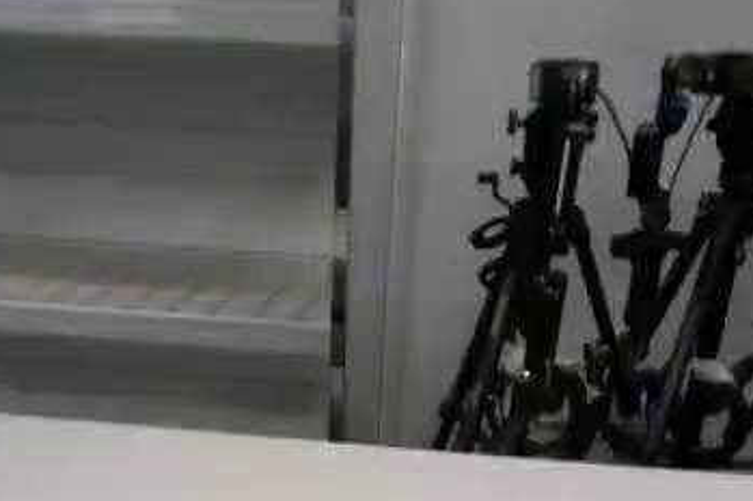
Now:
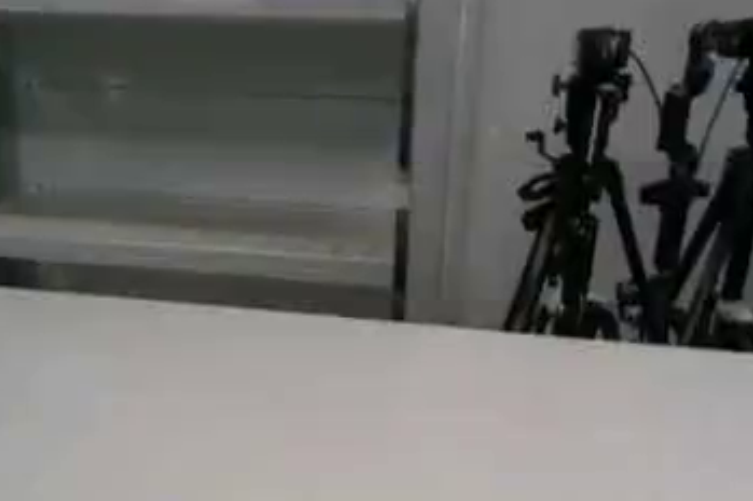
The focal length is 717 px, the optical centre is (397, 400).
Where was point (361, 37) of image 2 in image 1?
[289, 65]
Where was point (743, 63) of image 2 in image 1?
[715, 100]
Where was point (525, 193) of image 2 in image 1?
[477, 240]
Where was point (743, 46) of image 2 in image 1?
[716, 82]
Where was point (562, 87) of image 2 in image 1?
[519, 124]
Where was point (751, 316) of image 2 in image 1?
[727, 375]
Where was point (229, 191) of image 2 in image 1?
[141, 235]
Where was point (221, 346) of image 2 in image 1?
[84, 496]
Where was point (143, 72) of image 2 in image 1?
[37, 99]
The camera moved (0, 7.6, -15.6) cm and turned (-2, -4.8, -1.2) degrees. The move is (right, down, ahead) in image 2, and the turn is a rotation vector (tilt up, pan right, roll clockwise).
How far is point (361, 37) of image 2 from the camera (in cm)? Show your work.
In image 1: (289, 65)
Lens distortion: small
With the camera's turn undone = (289, 65) rotated by (2, 4.8, 1.2) degrees = (356, 35)
Disparity in x = 356 - 361 = -5 px, too small to triangulate
Depth by eye ≈ 127.3 cm
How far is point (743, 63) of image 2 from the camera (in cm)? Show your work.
In image 1: (715, 100)
Lens distortion: small
With the camera's turn undone = (715, 100) rotated by (2, 4.8, 1.2) degrees = (803, 64)
Disparity in x = 803 - 743 = 60 px
Pixels from centre = 803 - 397 = 406 px
Depth = (focal length · move right - pixels from centre · move ahead) / disparity = (717 · 0 - 406 · (-15.6)) / 60 = (0 - (-6333.6)) / 60 = 6333.6 / 60 = 105.6 cm
